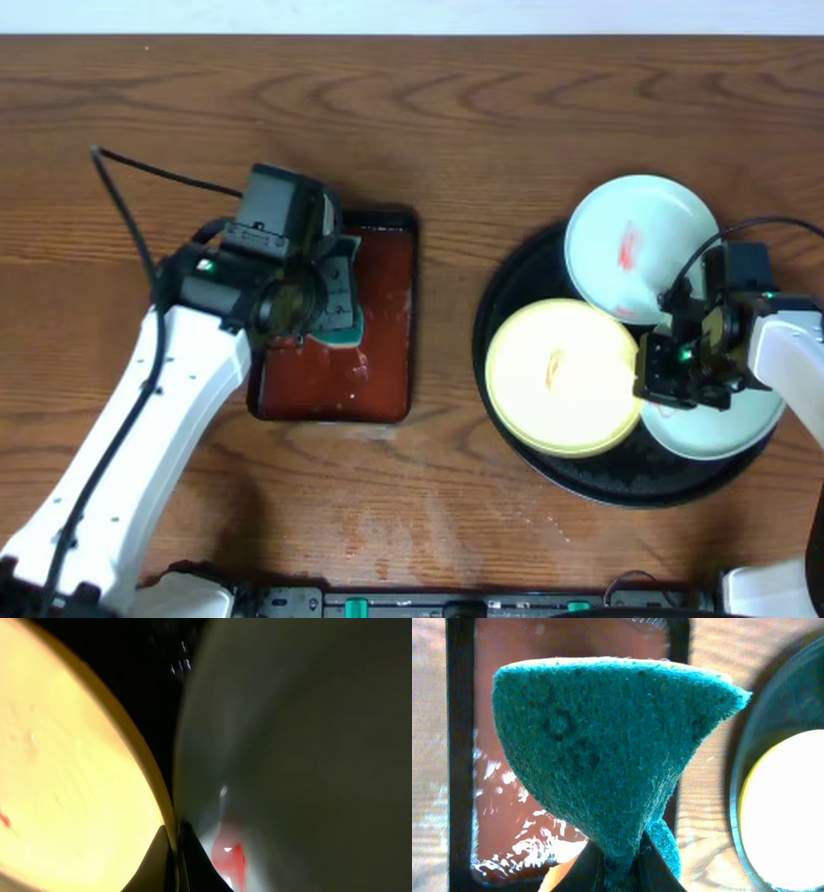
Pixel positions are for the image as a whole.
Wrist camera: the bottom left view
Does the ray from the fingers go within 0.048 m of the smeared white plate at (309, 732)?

No.

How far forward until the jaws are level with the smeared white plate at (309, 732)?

Around 0.008 m to go.

